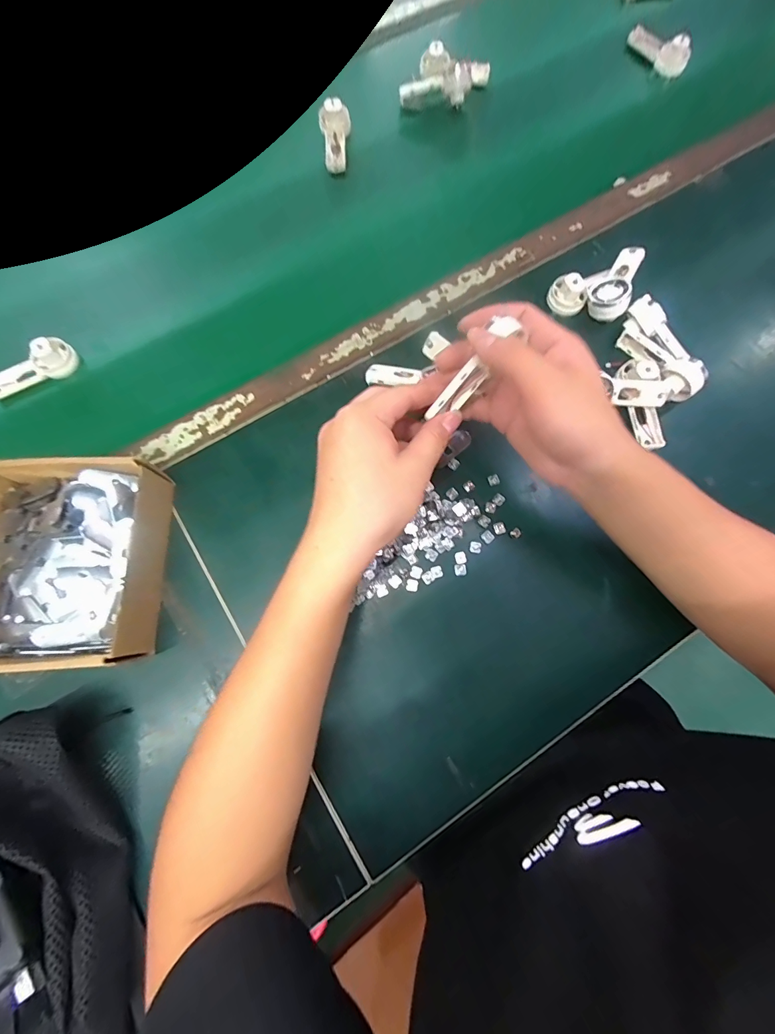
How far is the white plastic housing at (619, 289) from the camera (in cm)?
41.7
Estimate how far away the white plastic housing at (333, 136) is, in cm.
47.9
